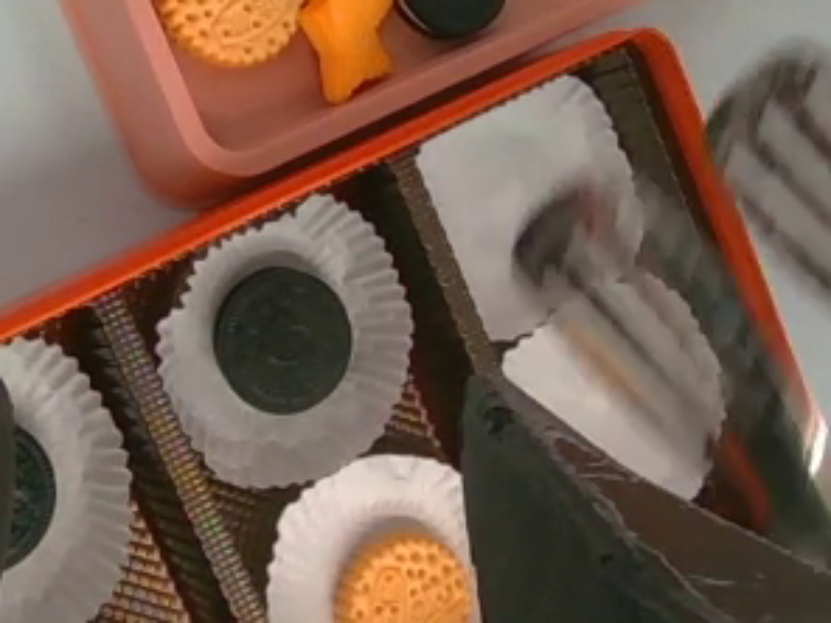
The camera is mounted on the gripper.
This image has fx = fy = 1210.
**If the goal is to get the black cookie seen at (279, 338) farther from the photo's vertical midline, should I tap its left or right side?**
right

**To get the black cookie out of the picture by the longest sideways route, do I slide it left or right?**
right

